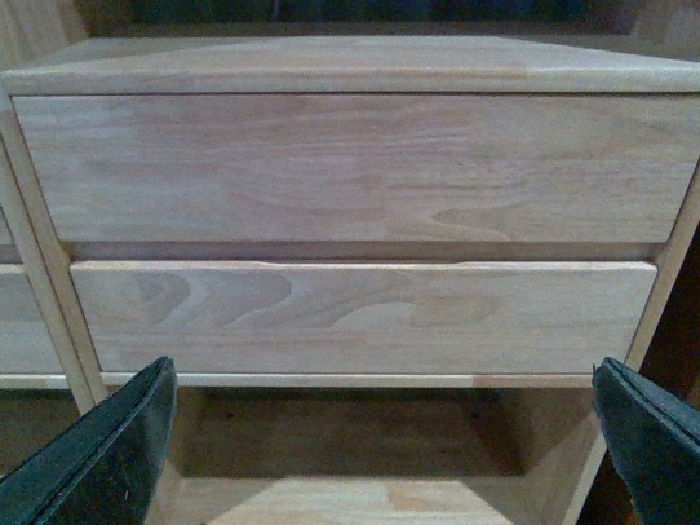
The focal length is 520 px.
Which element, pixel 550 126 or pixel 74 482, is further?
pixel 550 126

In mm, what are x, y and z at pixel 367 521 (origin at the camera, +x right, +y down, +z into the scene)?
(27, 409, 808)

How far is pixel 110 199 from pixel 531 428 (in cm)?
73.1

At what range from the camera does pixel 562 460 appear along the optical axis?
716 mm

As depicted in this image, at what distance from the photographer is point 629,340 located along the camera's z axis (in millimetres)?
522

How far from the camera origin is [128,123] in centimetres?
39.5

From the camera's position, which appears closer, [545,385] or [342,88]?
[342,88]

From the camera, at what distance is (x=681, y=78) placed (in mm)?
381

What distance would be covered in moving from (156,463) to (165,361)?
0.02m

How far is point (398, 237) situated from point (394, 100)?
0.12 metres

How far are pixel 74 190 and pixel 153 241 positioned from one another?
2.98 inches

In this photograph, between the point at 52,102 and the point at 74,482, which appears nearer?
the point at 74,482

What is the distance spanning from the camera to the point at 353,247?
0.46 meters

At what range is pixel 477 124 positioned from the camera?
1.304ft

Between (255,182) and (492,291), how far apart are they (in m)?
0.24

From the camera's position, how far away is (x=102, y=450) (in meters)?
0.07

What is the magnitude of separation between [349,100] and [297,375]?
11.55 inches

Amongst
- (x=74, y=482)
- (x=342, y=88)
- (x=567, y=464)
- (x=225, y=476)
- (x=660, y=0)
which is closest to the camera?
(x=74, y=482)

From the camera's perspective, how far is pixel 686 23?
1.413 feet

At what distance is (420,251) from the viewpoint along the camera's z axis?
466 millimetres

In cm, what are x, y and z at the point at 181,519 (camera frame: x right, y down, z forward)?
(-26.8, 40.8, 80.8)

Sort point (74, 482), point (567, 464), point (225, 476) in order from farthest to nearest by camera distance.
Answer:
point (225, 476) > point (567, 464) > point (74, 482)

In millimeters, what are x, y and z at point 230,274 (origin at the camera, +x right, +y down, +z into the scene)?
(-111, 11, 475)
